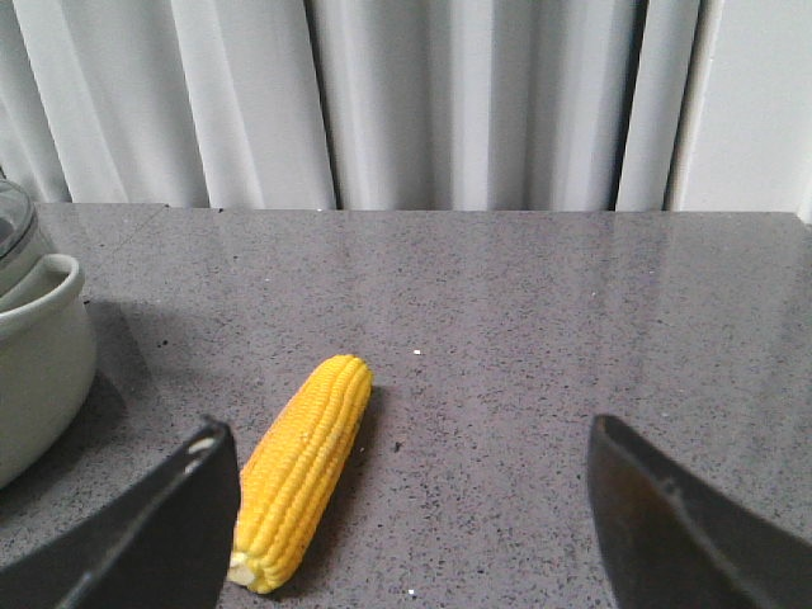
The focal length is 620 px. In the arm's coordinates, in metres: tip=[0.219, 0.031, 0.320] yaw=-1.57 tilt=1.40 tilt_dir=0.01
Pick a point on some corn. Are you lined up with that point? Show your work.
Corn: at (302, 468)
Going straight down, the gripper lands: below the image
Error right in the image ≈ -0.068 m
Error up in the image ≈ 0.152 m
Image right, in the arm's axes = (cos(yaw), sin(yaw)) = (cos(-1.57), sin(-1.57)) = (0.001, -1.000)
Image up, in the arm's axes = (-sin(yaw), cos(yaw)) = (1.000, 0.001)
Move = error right * image right + error up * image up = -0.068 * (0.001, -1.000) + 0.152 * (1.000, 0.001) = (0.152, 0.068) m
Target = tip + move = (0.219, 0.031) + (0.152, 0.068) = (0.371, 0.099) m
Length of the move = sqrt(0.152^2 + 0.068^2) = 0.167 m
Lined up (within 0.02 m)? 0.167 >= 0.02, so no
